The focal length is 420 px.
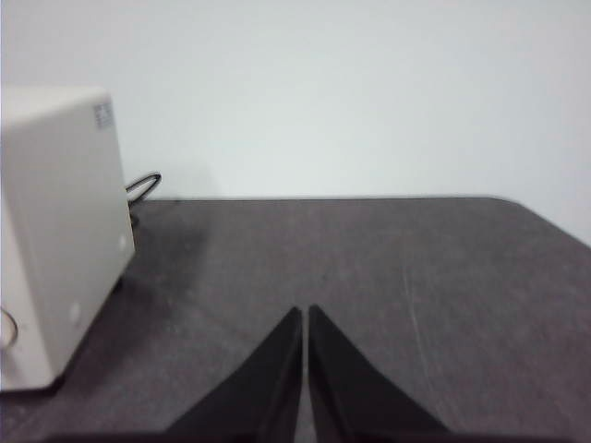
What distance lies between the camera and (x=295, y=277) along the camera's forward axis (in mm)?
483

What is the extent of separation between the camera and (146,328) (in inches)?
15.34

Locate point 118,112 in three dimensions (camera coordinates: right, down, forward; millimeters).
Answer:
(-293, -172, 665)

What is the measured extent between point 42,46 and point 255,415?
0.730 metres

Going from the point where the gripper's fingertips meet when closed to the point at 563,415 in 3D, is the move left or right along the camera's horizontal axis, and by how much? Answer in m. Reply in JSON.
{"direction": "right", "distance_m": 0.189}

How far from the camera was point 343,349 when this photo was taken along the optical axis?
9.4cm

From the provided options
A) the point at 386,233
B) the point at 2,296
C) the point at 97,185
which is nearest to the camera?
the point at 2,296

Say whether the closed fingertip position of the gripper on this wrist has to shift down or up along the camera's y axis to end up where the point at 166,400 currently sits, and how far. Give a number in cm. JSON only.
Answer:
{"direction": "down", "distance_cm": 10.4}

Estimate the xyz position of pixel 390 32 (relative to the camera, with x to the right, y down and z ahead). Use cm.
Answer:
(13.5, -29.0, 64.6)

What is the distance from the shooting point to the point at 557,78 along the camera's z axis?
2.260 ft

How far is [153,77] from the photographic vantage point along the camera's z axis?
648 mm

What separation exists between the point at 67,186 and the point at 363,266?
0.332 metres

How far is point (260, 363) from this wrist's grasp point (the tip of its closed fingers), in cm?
3.6

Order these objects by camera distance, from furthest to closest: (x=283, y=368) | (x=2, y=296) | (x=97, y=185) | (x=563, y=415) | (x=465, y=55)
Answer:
(x=465, y=55)
(x=97, y=185)
(x=563, y=415)
(x=2, y=296)
(x=283, y=368)

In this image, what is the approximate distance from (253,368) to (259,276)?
0.401 metres

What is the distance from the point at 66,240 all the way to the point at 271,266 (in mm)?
250

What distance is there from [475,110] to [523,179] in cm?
16.5

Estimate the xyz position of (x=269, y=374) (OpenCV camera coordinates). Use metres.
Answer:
(-0.007, 0.031, 0.084)

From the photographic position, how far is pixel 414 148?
722mm

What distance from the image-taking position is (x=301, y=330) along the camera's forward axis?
11.6 centimetres

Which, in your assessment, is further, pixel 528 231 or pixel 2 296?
pixel 528 231

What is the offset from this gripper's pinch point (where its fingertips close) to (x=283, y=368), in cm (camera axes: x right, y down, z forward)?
(-0.5, 0.1, -3.7)

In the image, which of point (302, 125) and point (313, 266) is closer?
point (313, 266)

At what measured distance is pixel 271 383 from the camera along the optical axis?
0.080 meters

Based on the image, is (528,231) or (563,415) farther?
(528,231)

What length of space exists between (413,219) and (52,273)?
513mm

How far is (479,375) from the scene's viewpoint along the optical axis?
34.1 centimetres
